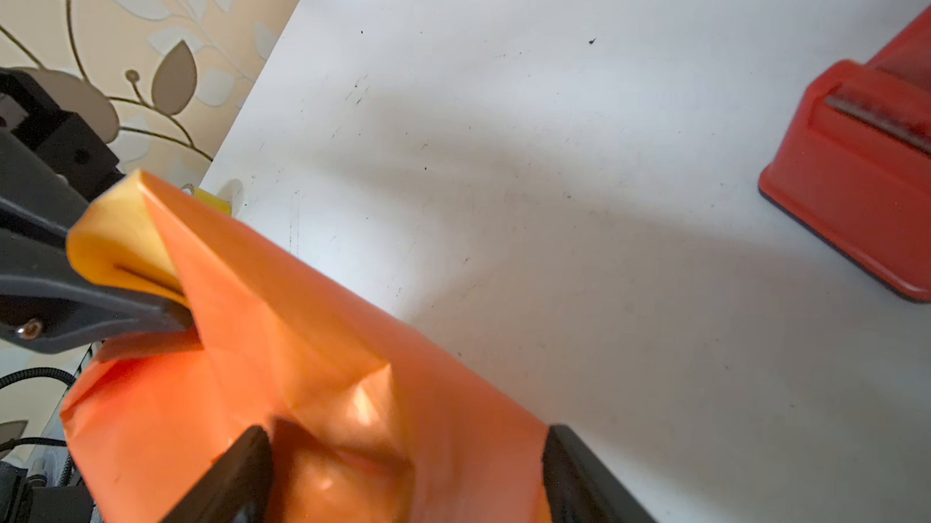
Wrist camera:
Right now, the red tape dispenser near x=857, y=175 is 15 cm from the gripper tips.
